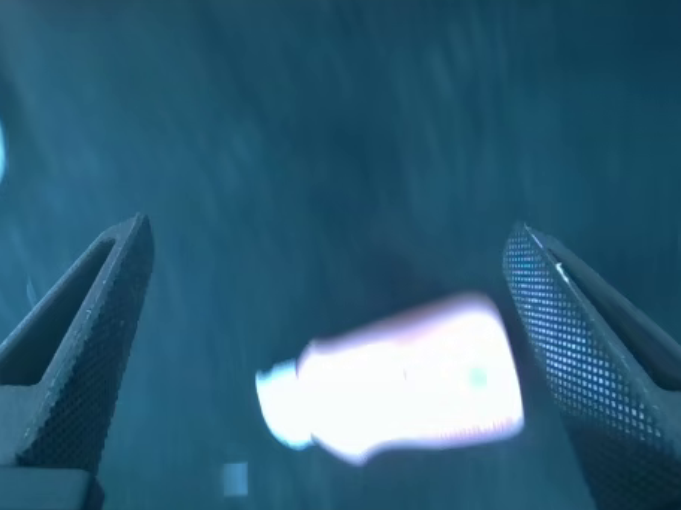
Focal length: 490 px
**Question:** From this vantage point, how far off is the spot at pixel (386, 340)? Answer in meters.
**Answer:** 0.231 m

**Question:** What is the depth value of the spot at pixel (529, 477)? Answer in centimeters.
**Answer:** 25.4 cm

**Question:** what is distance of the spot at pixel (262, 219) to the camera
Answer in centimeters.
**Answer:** 22.5 cm

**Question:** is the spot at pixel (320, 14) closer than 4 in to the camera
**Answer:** no

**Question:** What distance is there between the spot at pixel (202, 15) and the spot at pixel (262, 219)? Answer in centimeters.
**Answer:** 9.2 cm

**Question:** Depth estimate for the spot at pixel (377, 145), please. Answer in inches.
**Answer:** 8.4 in

